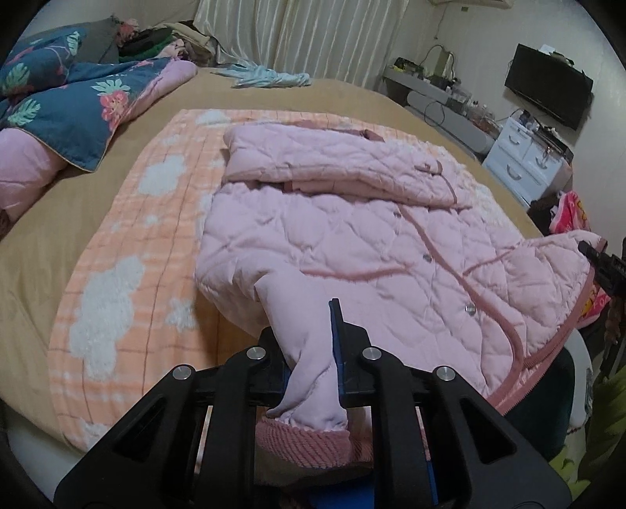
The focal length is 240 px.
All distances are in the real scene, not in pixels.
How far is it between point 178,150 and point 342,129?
1.383ft

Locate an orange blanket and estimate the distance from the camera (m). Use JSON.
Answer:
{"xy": [129, 255], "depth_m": 0.238}

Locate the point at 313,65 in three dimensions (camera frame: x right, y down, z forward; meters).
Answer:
(0.016, -2.088, 2.153)

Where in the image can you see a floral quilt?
(78, 102)

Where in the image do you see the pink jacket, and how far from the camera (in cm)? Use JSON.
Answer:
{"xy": [352, 235], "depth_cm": 29.6}

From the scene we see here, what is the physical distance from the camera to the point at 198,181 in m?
0.364

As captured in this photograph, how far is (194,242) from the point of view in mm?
276

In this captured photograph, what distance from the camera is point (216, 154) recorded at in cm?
44.1

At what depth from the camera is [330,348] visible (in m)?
0.081

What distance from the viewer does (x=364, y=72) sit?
2.290m

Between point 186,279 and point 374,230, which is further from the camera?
point 374,230

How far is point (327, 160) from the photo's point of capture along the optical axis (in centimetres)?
34.8

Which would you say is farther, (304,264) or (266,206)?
(266,206)

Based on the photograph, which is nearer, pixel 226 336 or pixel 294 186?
pixel 226 336

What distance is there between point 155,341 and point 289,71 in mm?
2883

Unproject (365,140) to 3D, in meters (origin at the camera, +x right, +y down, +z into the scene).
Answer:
(0.104, -0.214, 0.434)

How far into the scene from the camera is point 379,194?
15.26 inches

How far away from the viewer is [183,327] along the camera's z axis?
0.192 meters

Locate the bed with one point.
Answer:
(47, 227)

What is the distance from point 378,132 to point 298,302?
0.768 m

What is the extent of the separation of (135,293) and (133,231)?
0.106 metres
